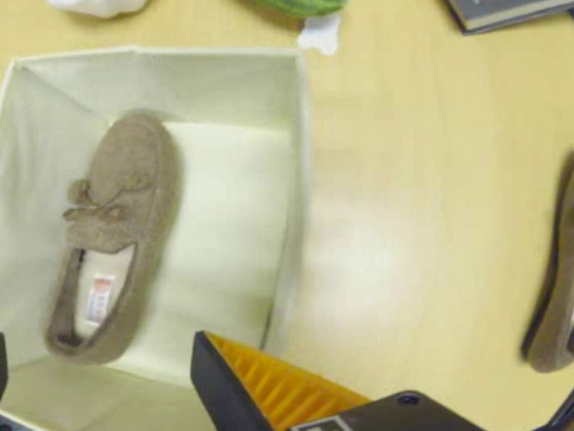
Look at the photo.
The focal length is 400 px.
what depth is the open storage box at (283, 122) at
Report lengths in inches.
12.2 in

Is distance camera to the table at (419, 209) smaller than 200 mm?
No

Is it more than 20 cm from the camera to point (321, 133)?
Yes

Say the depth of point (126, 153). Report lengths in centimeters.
27.0 cm

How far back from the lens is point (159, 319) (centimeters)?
31.8 cm

